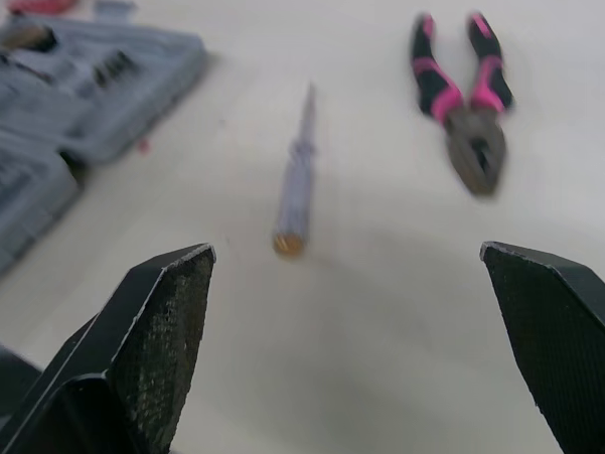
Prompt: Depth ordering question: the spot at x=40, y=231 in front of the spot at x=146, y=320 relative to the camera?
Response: nope

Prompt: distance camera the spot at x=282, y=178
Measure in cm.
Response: 20.4 cm

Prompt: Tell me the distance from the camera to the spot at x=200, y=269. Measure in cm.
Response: 9.2 cm

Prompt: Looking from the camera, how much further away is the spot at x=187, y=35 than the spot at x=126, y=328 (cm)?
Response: 22.8 cm

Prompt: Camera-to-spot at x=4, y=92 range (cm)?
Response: 29.0 cm

